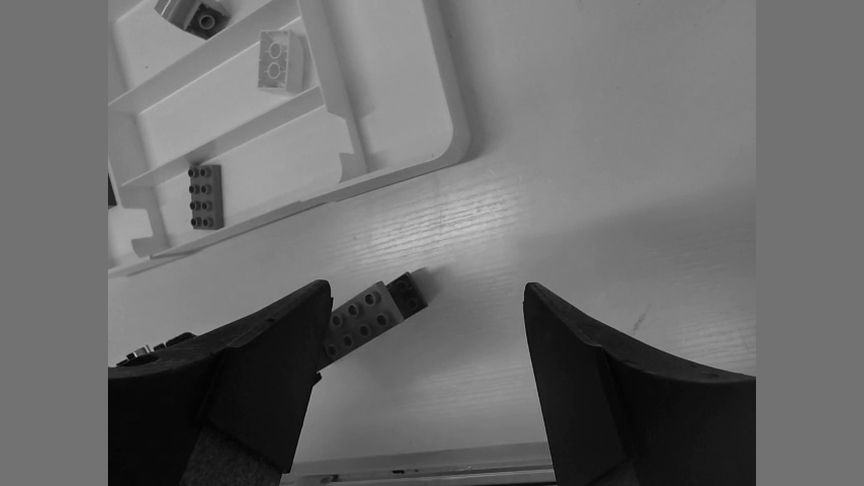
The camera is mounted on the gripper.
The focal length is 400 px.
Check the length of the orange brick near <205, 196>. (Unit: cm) I'd put the orange brick near <205, 196> at 6.3 cm.
